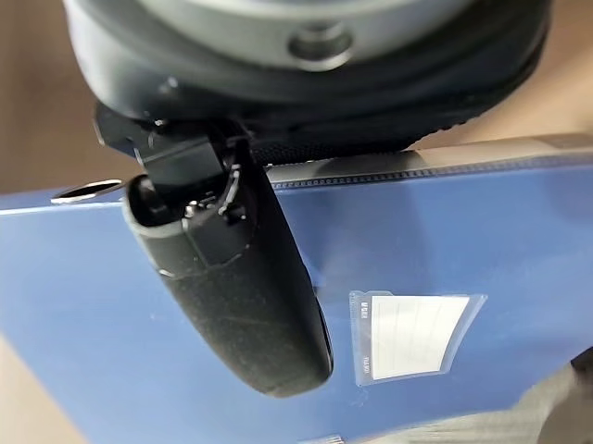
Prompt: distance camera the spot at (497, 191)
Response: Roughly 9.7 centimeters.

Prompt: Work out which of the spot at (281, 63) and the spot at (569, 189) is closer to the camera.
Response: The spot at (281, 63).

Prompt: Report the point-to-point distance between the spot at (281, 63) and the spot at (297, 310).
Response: Roughly 5.3 centimeters.

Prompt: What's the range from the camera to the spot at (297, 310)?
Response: Roughly 7.0 centimeters.

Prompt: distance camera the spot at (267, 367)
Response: Roughly 7.6 centimeters.

